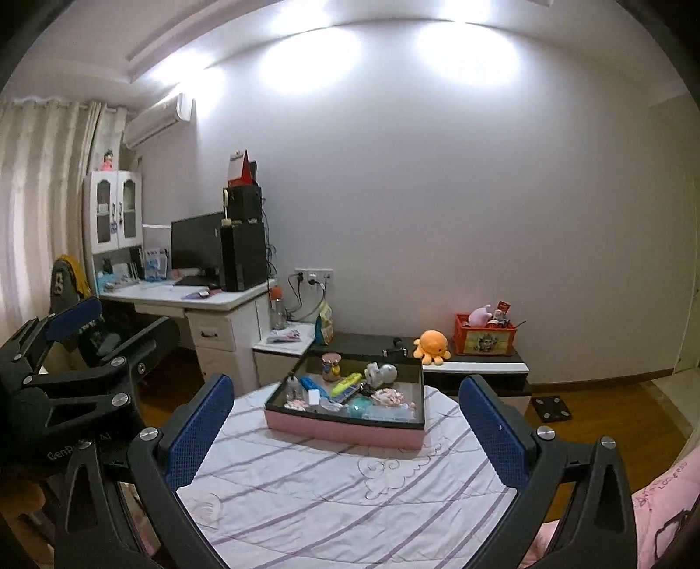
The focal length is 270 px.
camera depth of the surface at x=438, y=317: 1.5 m.
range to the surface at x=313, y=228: 1.5 m.
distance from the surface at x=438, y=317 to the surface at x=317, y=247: 0.8 m.
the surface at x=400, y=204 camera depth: 1.4 m.
